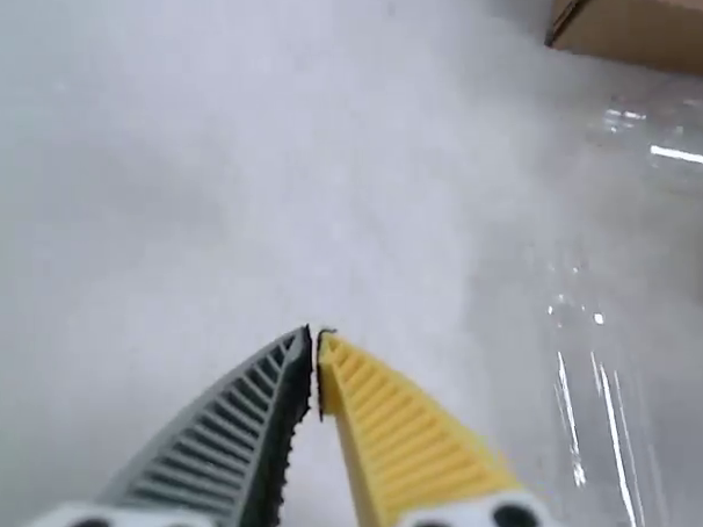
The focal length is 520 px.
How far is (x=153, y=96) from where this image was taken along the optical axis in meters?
0.215

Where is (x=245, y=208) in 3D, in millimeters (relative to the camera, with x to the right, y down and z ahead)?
(-44, -23, 215)

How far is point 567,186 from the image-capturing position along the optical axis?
0.208m

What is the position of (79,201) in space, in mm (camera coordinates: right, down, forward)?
(-113, -26, 218)

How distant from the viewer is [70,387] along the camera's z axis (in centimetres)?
22.0

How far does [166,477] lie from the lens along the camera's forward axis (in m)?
0.082

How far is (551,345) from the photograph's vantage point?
0.211m

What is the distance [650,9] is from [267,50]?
0.451 feet

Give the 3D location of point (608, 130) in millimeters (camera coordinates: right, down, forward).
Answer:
(101, -52, 207)

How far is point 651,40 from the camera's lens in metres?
0.185

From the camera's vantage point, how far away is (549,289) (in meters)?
0.210

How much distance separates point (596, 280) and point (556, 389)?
46 mm

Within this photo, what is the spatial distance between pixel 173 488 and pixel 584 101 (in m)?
0.199

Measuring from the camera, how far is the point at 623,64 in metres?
0.206

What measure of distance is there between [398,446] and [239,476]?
0.091 ft

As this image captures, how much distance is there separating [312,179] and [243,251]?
0.041 meters

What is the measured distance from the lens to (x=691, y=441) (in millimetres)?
210

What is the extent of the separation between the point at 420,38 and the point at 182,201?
11.7 centimetres
